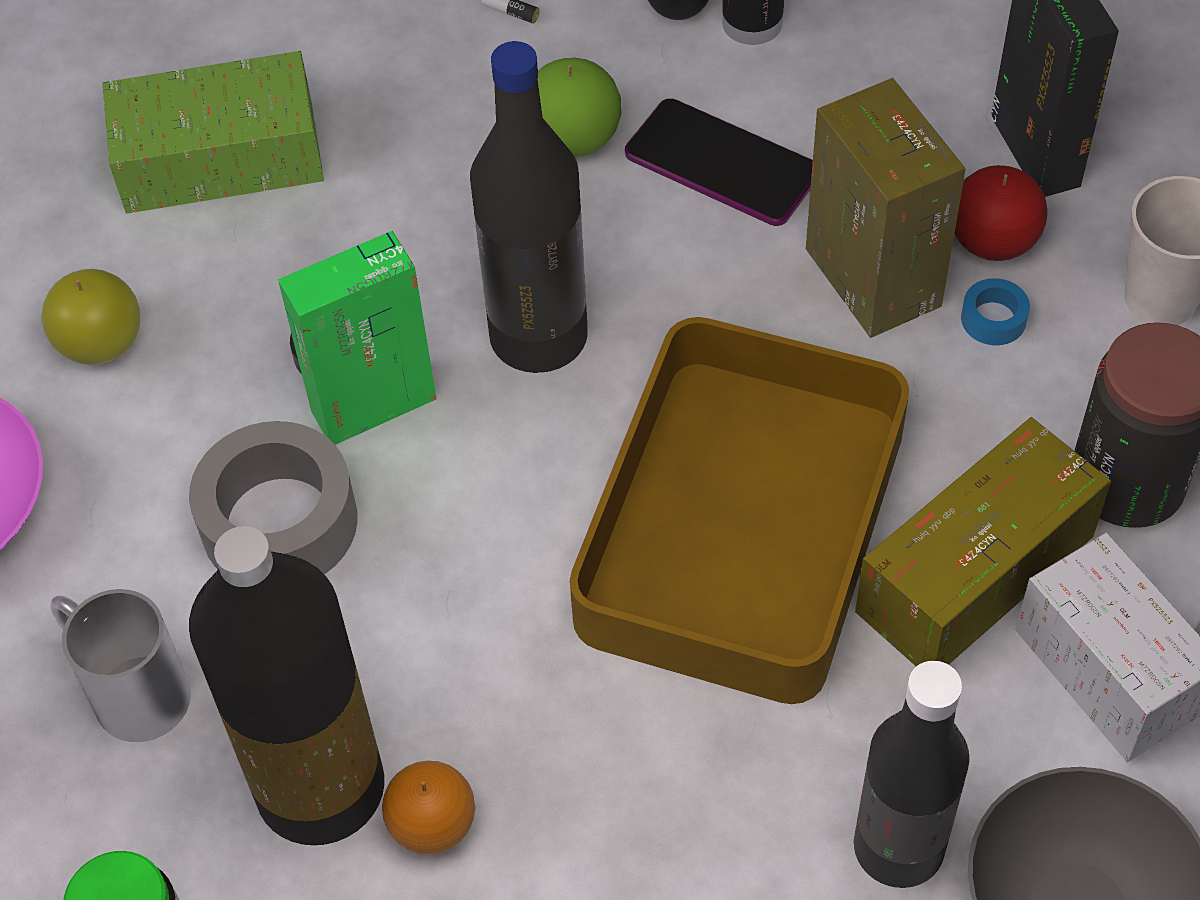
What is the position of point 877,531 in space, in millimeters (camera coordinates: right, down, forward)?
(200, 59, 1535)

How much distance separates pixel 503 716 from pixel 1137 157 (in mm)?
701

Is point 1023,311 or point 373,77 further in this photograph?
point 373,77

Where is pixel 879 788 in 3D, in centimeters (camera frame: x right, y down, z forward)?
(16.9, 20.4, 128.8)

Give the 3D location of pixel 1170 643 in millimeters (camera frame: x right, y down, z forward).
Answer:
(373, 127, 1397)

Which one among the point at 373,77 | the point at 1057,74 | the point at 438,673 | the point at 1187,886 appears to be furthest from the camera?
the point at 373,77

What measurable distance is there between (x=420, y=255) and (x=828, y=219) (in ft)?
1.064

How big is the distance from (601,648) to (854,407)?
27.5cm

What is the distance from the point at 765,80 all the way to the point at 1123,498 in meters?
0.499

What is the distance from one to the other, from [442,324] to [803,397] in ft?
0.934

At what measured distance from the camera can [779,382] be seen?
5.260ft

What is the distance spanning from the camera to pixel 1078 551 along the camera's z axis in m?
1.437

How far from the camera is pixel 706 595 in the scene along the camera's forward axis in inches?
59.33

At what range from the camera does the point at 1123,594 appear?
55.81 inches

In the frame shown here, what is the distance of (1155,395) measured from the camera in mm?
1419

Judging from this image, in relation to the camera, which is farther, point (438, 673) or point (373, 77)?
point (373, 77)

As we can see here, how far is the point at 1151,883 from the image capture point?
1.372 metres

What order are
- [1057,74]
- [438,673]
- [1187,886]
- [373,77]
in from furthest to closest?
[373,77]
[1057,74]
[438,673]
[1187,886]

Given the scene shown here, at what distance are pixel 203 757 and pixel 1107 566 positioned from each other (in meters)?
0.625

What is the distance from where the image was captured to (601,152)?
68.51 inches

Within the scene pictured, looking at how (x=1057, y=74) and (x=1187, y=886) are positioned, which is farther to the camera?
(x=1057, y=74)

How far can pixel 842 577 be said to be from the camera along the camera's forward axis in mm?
1512

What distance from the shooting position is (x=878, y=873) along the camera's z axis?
1380 millimetres
